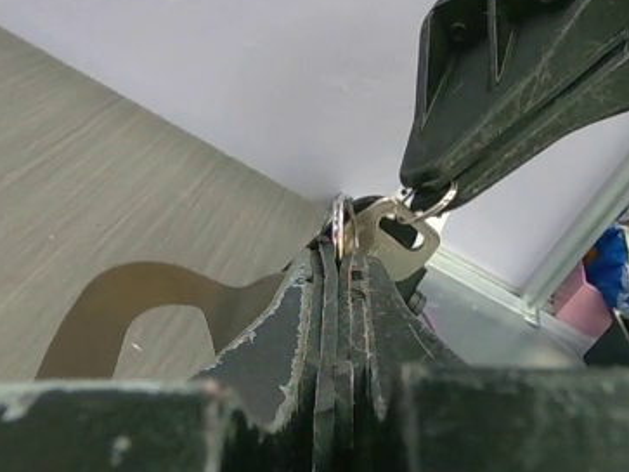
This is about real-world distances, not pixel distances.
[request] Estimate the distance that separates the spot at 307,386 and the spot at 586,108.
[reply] Somewhere around 13.1 centimeters.
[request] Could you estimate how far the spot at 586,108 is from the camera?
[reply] About 17.6 centimeters.
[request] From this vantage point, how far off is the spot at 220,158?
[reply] Close to 85.7 centimeters.
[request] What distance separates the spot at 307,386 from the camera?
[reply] Its depth is about 8.0 centimeters.
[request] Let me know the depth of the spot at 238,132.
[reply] That's 89.2 centimeters.
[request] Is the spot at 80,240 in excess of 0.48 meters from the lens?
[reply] Yes
